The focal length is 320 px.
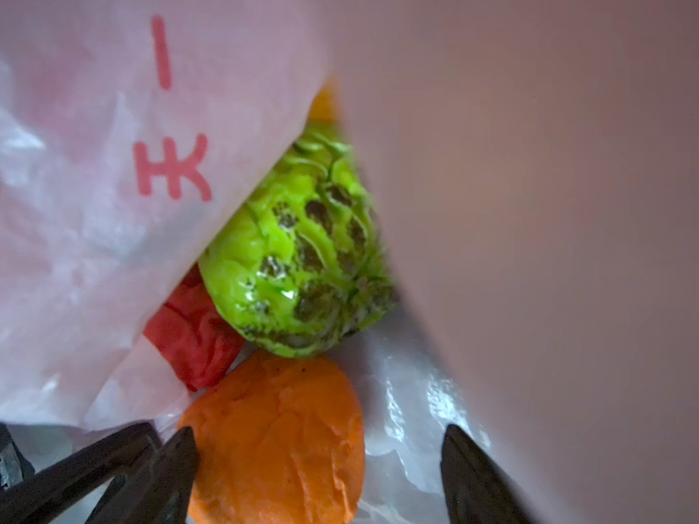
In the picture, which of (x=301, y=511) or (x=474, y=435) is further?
(x=474, y=435)

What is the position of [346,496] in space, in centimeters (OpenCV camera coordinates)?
(-0.1, 6.9, 10.3)

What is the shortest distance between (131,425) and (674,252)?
0.188m

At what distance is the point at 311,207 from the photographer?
82 millimetres

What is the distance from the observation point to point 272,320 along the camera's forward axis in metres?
0.086

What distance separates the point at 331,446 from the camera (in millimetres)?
105

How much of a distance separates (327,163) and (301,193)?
0.011 m

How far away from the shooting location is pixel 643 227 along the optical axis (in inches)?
4.53

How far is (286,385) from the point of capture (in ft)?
0.366

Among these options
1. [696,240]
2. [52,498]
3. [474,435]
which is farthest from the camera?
[474,435]

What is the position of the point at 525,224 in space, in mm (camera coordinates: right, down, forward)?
(62, -13, 123)

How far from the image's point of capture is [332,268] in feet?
0.279

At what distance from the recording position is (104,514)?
0.193ft

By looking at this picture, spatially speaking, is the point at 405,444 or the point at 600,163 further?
the point at 405,444

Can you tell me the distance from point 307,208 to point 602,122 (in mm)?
102

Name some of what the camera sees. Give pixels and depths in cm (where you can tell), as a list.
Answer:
- orange fruit (283, 483): 9.7 cm
- red ball (194, 341)
- green ball (299, 262): 8.1 cm

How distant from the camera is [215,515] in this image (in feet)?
0.303

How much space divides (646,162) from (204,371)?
158 millimetres
